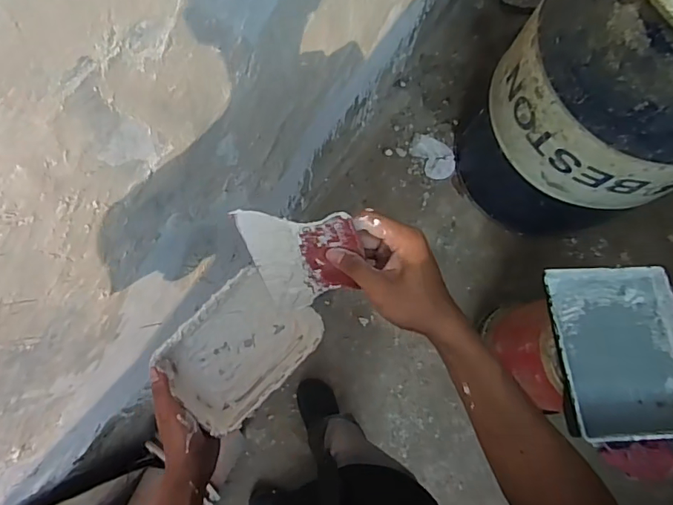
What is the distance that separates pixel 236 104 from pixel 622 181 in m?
0.98

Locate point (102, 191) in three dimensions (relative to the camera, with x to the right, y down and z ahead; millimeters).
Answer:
(-267, -69, 548)

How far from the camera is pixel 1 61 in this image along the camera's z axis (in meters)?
0.34

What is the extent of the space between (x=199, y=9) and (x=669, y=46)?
2.594 ft

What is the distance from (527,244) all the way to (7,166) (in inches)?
64.28

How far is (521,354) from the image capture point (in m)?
1.25

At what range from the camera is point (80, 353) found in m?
0.75

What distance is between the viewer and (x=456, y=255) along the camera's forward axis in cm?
169.5

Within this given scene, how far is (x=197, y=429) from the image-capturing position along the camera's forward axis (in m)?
0.52

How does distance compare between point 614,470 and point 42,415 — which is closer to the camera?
point 42,415

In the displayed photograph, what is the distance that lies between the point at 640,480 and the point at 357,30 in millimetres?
1555

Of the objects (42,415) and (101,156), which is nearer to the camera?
(101,156)

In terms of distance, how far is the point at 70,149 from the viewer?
1.501 feet

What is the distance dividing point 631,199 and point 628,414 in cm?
56.2

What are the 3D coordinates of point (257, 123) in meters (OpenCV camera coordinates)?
(-0.137, -0.221, 0.842)

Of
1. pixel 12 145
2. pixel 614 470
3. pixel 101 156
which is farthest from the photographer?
pixel 614 470

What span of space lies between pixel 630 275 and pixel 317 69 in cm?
85.8

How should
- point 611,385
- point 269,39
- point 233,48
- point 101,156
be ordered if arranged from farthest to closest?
1. point 611,385
2. point 269,39
3. point 233,48
4. point 101,156

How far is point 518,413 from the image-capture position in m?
0.41

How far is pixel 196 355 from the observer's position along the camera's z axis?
573 mm

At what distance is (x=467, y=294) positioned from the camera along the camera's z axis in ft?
5.55

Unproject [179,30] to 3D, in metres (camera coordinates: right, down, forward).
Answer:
(-0.163, -0.230, 0.501)

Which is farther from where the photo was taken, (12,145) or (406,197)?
(406,197)
